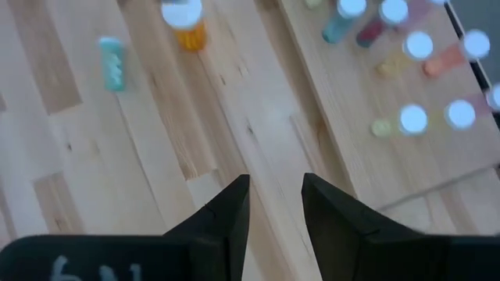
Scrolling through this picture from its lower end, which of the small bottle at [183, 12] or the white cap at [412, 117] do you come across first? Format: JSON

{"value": "the white cap"}

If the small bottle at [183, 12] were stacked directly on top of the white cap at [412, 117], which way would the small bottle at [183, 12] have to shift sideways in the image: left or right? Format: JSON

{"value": "right"}

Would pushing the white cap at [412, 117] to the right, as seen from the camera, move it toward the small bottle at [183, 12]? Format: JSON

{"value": "no"}

